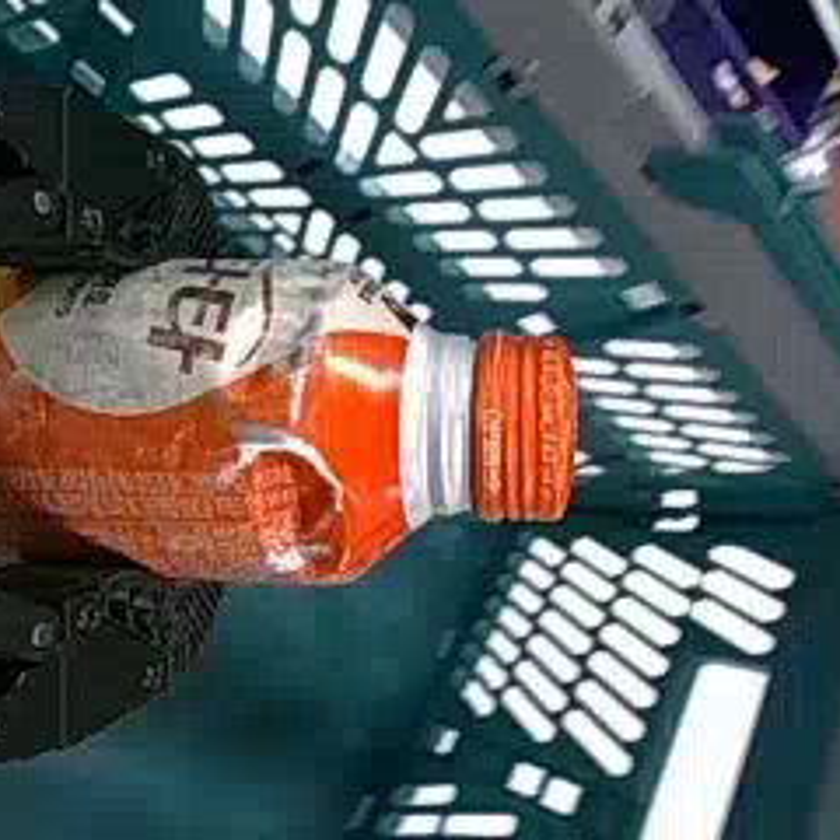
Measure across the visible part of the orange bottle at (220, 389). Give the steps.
True size ~ 6.1 cm
Edges: (220, 260), (220, 579)
Apparent size = 579 - 260 = 319 px
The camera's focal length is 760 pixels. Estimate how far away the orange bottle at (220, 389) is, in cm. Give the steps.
Depth = focal length * true size / apparent size = 760 * 6.1 / 319 = 14.5 cm
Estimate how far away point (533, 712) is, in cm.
34.3
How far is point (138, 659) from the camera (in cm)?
14.7
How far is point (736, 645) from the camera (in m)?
0.295
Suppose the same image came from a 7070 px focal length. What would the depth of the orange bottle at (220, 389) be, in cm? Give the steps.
Depth = focal length * true size / apparent size = 7070 * 6.1 / 319 = 135.2 cm
